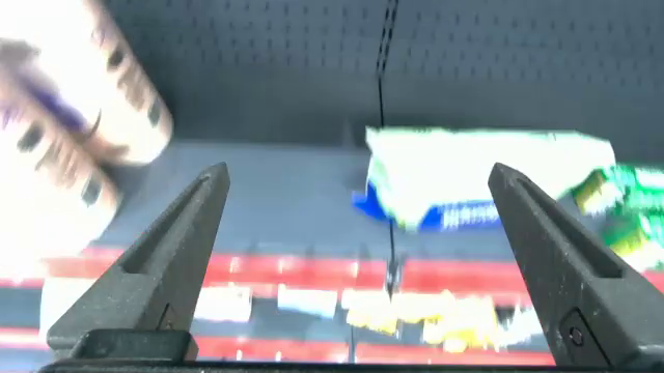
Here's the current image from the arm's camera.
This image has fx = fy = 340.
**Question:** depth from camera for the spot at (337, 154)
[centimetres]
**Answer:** ~40.9 centimetres

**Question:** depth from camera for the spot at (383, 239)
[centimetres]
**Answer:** ~33.9 centimetres

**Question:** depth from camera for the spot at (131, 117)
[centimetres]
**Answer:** ~34.2 centimetres

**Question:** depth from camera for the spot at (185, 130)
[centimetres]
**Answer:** ~42.2 centimetres

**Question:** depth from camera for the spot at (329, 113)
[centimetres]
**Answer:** ~45.4 centimetres

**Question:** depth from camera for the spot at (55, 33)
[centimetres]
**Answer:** ~25.2 centimetres

